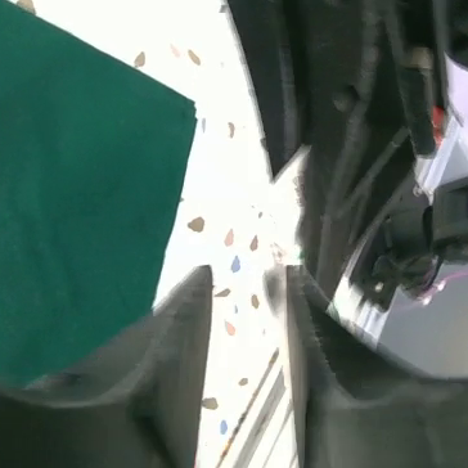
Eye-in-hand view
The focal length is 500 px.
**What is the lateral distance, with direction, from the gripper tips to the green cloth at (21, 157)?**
Left by 18.4 centimetres.

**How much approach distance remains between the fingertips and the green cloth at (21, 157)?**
Approx. 18.8 centimetres.

